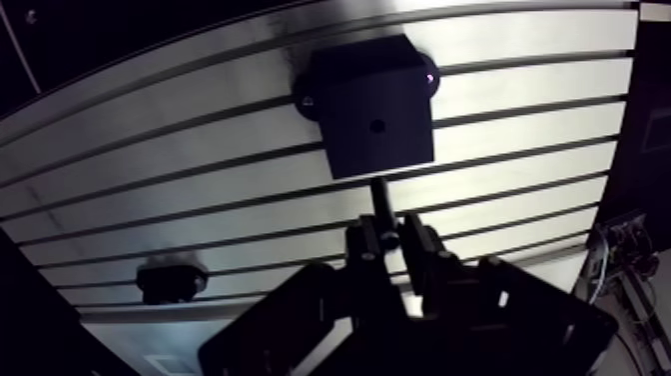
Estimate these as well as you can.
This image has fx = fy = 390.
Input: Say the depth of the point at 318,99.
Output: roughly 23.4 cm
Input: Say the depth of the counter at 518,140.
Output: roughly 33.3 cm
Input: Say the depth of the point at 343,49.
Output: roughly 26.9 cm
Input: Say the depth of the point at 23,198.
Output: roughly 37.3 cm
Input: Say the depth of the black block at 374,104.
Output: roughly 23.6 cm
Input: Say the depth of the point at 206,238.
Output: roughly 41.3 cm
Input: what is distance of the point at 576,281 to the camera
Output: roughly 48.3 cm
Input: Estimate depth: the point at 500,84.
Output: roughly 29.7 cm
